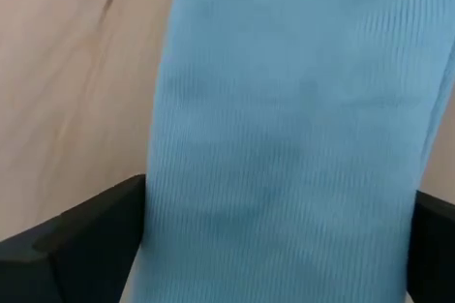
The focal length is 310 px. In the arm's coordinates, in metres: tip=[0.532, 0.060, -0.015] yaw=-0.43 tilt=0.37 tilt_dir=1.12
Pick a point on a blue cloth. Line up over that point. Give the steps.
Blue cloth: pixel (300, 144)
Where the gripper would land: (254, 198)
Offset right in the image ≈ 0.012 m
Offset up in the image ≈ 0.019 m
Image right, in the arm's axes = (cos(yaw), sin(yaw)) = (cos(-0.43), sin(-0.43)) = (0.909, -0.417)
Image up, in the arm's axes = (-sin(yaw), cos(yaw)) = (0.417, 0.909)
Move = offset right × image right + offset up × image up = 0.012 × (0.909, -0.417) + 0.019 × (0.417, 0.909) = (0.019, 0.012) m
Goal = tip + move = (0.532, 0.060) + (0.019, 0.012) = (0.551, 0.072) m
Distance to move = √(0.019² + 0.012²) = 0.022 m
Lined up before moving (within 0.02 m)? 0.022 ≥ 0.02, so no
